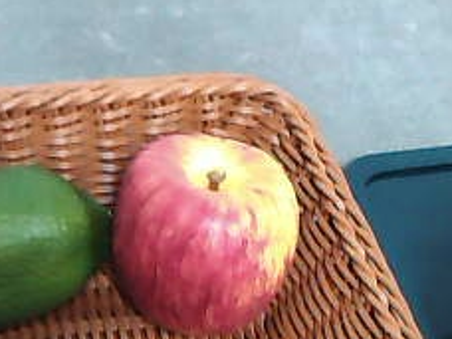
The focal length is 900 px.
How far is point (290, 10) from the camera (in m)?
0.53
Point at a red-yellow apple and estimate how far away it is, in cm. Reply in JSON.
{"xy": [209, 205], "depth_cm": 31.8}
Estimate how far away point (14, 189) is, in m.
0.32
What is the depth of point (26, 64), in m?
0.45
